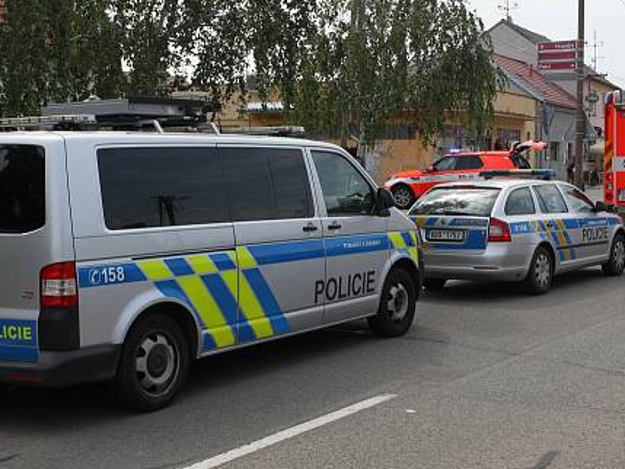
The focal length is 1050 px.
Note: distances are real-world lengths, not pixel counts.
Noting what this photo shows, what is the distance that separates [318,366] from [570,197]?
6666 millimetres

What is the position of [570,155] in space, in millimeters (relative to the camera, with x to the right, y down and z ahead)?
(15254, -4714, 61441)

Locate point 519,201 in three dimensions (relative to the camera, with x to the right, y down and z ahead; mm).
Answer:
(2559, -408, 12881)

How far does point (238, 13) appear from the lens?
13.3 metres

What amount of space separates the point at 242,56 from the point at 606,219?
217 inches

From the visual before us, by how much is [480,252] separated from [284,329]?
15.5 ft

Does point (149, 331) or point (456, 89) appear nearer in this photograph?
point (149, 331)

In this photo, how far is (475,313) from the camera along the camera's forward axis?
37.5 feet

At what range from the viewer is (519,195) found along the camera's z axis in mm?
12936

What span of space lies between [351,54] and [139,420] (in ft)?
54.6

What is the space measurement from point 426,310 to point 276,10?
446 centimetres

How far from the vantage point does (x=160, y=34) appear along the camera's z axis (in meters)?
12.3

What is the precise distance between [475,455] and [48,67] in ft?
22.6

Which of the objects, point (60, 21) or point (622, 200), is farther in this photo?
point (622, 200)

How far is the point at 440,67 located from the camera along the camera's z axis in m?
23.9

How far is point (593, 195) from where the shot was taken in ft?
139

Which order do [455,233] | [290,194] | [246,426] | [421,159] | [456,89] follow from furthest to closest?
[421,159] → [456,89] → [455,233] → [290,194] → [246,426]

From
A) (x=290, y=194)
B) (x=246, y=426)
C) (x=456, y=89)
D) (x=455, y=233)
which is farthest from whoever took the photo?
(x=456, y=89)

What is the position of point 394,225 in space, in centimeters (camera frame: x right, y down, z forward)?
(75, -9, 969)

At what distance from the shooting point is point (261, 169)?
8105 mm

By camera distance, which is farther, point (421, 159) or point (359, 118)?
point (421, 159)

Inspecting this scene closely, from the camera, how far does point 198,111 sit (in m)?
8.54

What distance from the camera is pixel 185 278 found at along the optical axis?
7209 mm
